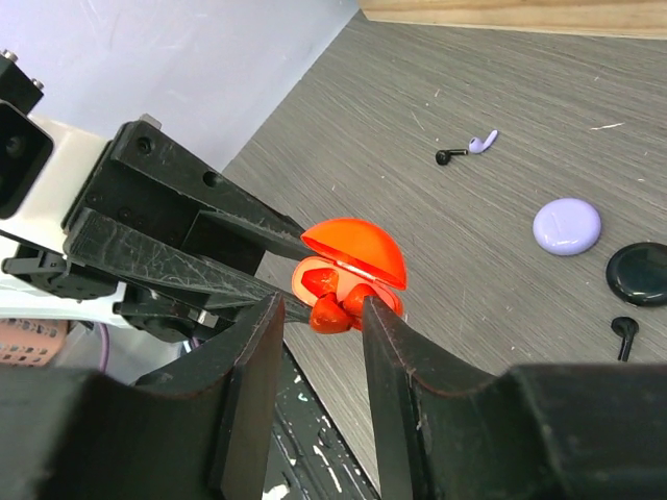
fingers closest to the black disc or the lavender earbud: The black disc
